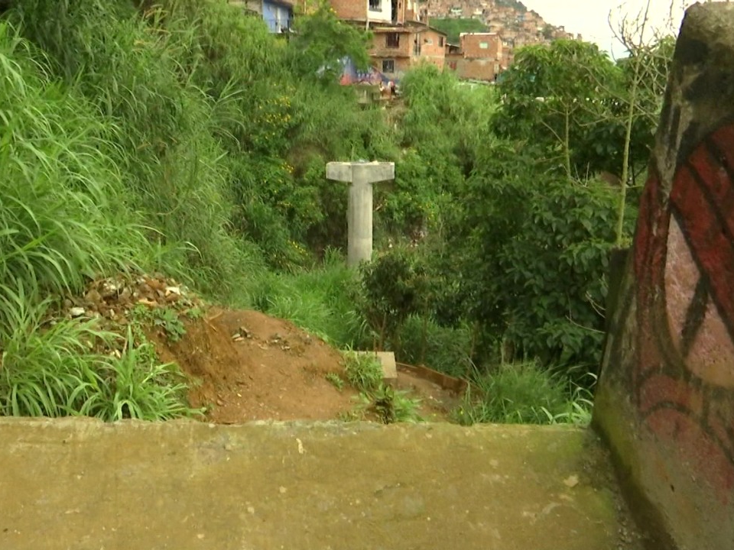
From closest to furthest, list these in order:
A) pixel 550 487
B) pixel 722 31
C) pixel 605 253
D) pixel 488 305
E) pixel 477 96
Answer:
pixel 722 31 → pixel 550 487 → pixel 605 253 → pixel 488 305 → pixel 477 96

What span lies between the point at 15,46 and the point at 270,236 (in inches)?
365

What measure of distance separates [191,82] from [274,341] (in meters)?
3.36

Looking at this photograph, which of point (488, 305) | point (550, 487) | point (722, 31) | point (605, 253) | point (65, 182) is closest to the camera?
point (722, 31)

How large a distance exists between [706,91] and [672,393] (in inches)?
25.2

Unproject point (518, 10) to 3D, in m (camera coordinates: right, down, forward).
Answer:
(7.60, -13.36, 39.36)

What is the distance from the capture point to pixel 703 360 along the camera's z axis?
1.59 meters

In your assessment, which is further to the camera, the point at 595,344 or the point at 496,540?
the point at 595,344

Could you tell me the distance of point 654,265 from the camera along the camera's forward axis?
1780 millimetres

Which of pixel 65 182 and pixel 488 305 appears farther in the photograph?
pixel 488 305

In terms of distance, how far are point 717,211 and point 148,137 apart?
17.1ft

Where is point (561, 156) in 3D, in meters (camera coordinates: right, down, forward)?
(1.65, -1.00, 6.64)

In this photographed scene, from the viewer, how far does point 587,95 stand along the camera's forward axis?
6582mm

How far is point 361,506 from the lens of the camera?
185 cm

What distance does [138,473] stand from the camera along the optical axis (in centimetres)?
191

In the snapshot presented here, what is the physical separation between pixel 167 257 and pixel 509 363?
2912 millimetres

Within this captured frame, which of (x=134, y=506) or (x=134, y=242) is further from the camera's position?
(x=134, y=242)

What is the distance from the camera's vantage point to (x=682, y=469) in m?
1.66

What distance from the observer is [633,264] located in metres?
1.89

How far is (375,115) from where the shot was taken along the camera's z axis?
1749cm

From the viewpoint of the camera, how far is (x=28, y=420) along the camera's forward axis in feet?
6.85

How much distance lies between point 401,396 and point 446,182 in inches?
485

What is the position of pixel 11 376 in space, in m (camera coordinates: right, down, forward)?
(-1.33, 0.38, 2.85)
